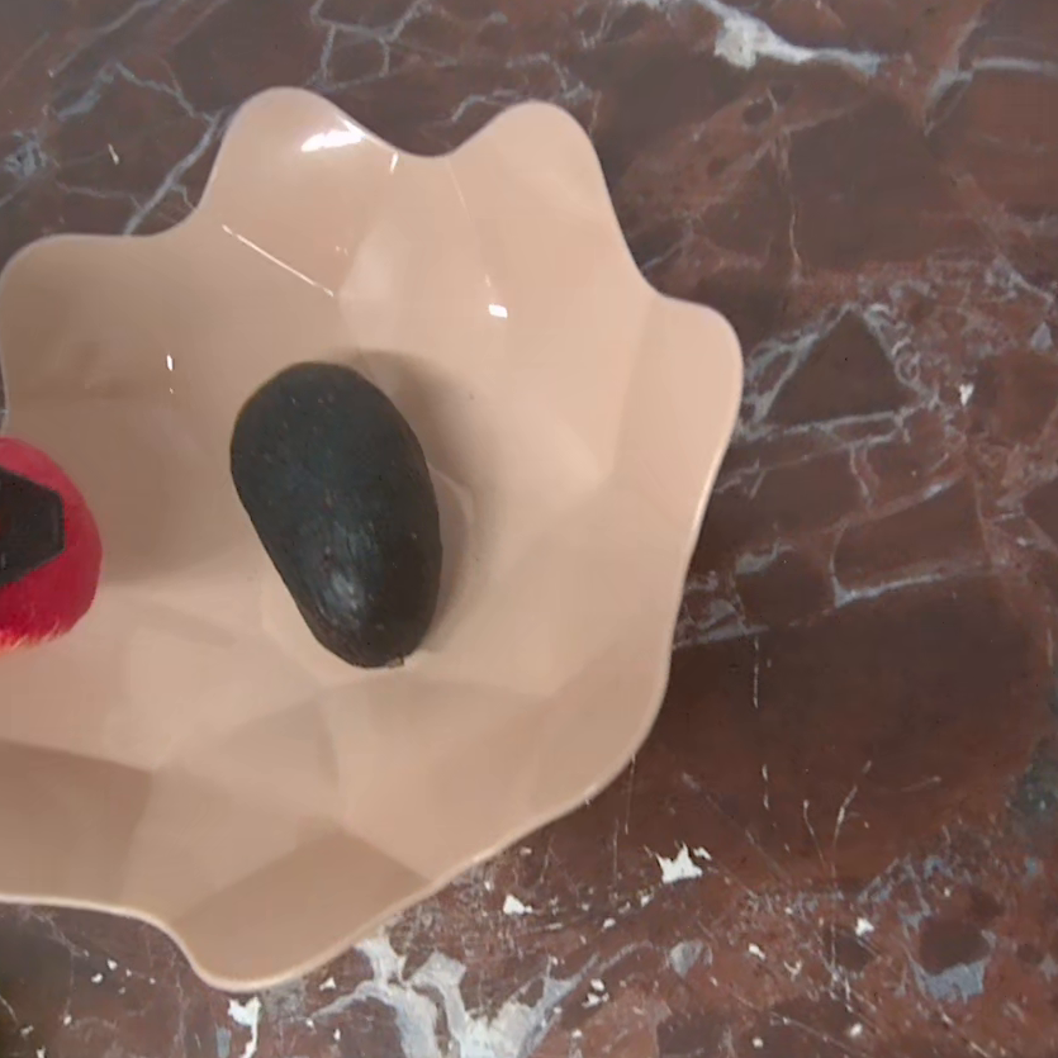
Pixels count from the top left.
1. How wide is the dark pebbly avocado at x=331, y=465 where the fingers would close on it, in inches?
2.0in.
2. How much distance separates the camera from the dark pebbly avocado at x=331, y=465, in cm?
24.5cm.
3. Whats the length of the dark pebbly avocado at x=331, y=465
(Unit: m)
0.087m.
